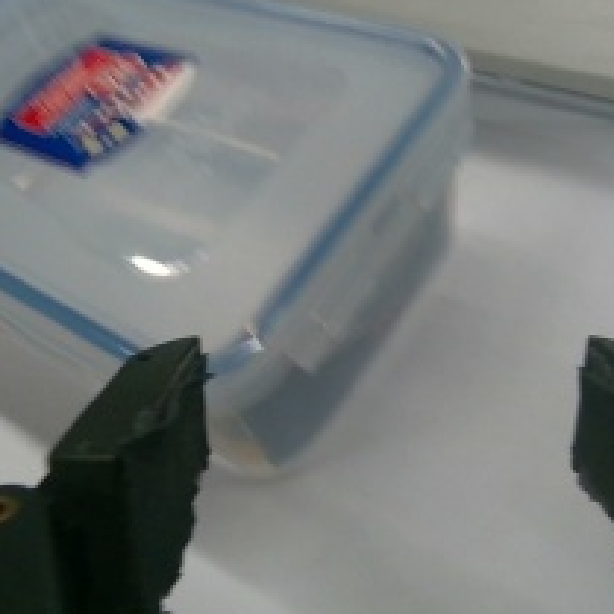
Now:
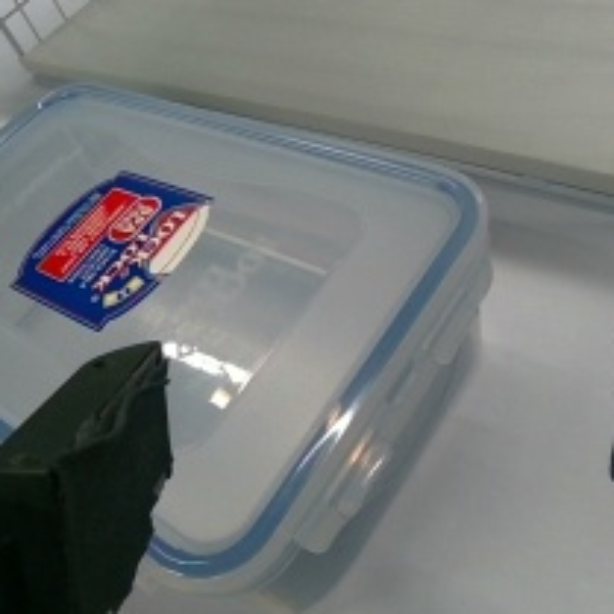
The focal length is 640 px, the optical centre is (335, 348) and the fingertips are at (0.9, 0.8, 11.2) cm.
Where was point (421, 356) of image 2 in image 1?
[405, 196]
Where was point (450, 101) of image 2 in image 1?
[428, 5]
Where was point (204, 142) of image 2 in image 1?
[183, 7]
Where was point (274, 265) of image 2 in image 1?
[259, 115]
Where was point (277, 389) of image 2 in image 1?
[270, 209]
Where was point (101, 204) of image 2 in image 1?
[78, 61]
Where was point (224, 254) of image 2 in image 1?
[209, 105]
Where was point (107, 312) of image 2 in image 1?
[93, 160]
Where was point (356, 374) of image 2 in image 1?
[344, 204]
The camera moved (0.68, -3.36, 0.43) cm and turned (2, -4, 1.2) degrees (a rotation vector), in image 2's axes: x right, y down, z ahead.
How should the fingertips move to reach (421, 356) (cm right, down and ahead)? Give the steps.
In image 1: (405, 196)
Lens distortion: small
With the camera's turn undone = (405, 196) rotated by (-2, 4, -1.2) degrees = (447, 216)
Disparity in y = 216 - 356 = -140 px
Pixels from centre = 216 - 348 = -132 px
Depth = (focal length * move down - pixels from centre * move ahead) / disparity = (640 * (-3.36) - (-132) * 0.43) / (-140) = (-2150.4 - (-56.76)) / (-140) = -2093.64 / (-140) = 15.0 cm
Right of the camera = (x - centre x) * depth / focal length = (421 - 335) * 15.0 / 640 = 2.0 cm
Down from the camera = (y - centre y) * depth / focal length = (356 - 348) * 15.0 / 640 = 0.2 cm
Offset = (right, down, depth) - fingertips = (2.0, 0.2, 15.0) - (0.9, 0.8, 11.2) = (1.1, -0.6, 3.8) cm
If I closed now, would that point be between the fingertips? no
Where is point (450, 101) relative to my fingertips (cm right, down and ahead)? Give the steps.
In image 1: (428, 5)
Lens distortion: small
With the camera's turn undone = (428, 5) rotated by (-2, 4, -1.2) degrees = (465, 27)
Disparity in y = 27 - 101 = -74 px
Pixels from centre = 27 - 348 = -321 px
Depth = (focal length * move down - pixels from centre * move ahead) / disparity = (640 * (-3.36) - (-321) * 0.43) / (-74) = (-2150.4 - (-138.03)) / (-74) = -2012.37 / (-74) = 27.2 cm
Right of the camera = (x - centre x) * depth / focal length = (450 - 335) * 27.2 / 640 = 4.9 cm
Down from the camera = (y - centre y) * depth / focal length = (101 - 348) * 27.2 / 640 = -10.5 cm
Offset = (right, down, depth) - fingertips = (4.9, -10.5, 27.2) - (0.9, 0.8, 11.2) = (4.0, -11.3, 16.0) cm
If I closed now, would that point be between the fingertips? no
